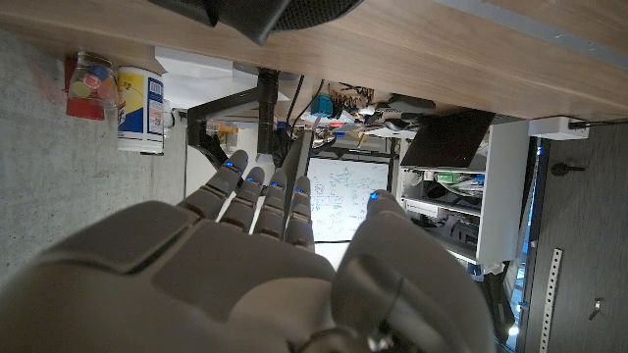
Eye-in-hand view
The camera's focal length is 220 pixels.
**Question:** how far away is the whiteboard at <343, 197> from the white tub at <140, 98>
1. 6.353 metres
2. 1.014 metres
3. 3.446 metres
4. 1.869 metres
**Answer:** 4

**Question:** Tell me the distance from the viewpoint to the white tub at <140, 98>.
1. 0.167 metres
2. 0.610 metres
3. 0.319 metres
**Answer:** 2

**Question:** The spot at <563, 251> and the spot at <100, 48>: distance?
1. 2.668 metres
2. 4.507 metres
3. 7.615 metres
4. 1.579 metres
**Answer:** 1

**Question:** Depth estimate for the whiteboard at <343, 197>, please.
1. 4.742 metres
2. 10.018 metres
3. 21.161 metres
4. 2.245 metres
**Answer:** 4

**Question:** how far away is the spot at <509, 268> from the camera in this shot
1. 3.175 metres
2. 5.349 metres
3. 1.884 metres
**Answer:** 3

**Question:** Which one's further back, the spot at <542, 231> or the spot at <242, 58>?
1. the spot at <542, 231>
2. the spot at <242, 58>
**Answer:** 1

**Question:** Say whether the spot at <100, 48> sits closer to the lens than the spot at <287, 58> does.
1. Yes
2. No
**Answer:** 2

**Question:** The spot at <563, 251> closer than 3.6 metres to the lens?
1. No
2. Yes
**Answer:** 2

